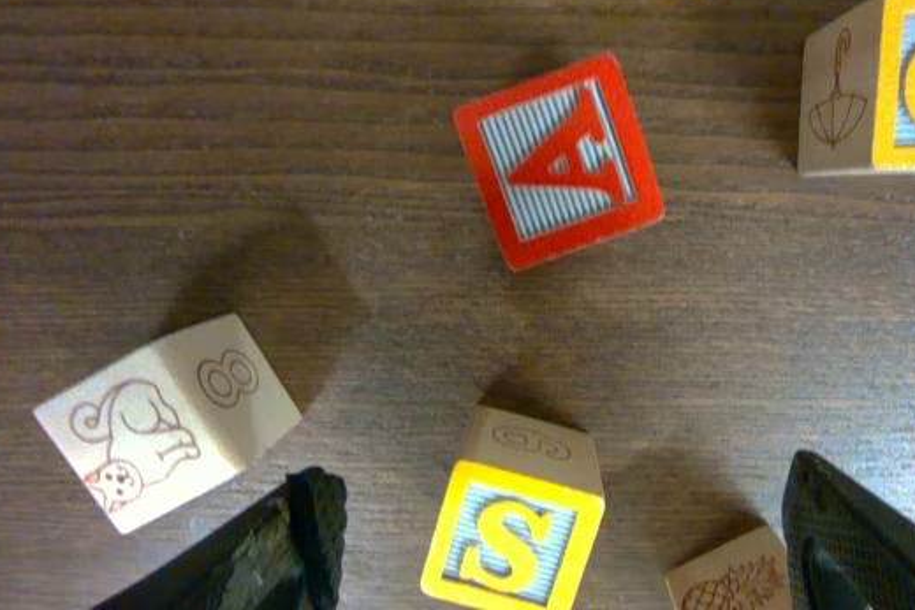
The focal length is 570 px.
**If every pixel's x is replaced by the image width minus x, which side of the wooden block at (166, 422) does the red block at (553, 143) land on, right or left?**
Left.

**Imagine looking back at the camera from the far side of the scene. Would the wooden block at (166, 422) be on your right or left compared to the red block at (553, 143)?**
Right.

**Using top-left origin pixel coordinates, which of the wooden block at (166, 422) or the red block at (553, 143) has the maximum vertical coordinate?**
The wooden block.

**Treating the image as a 2D array with row 0 at the bottom, is the red block at (553, 143) in a lower-numbered row than the wooden block at (166, 422)?**
No.

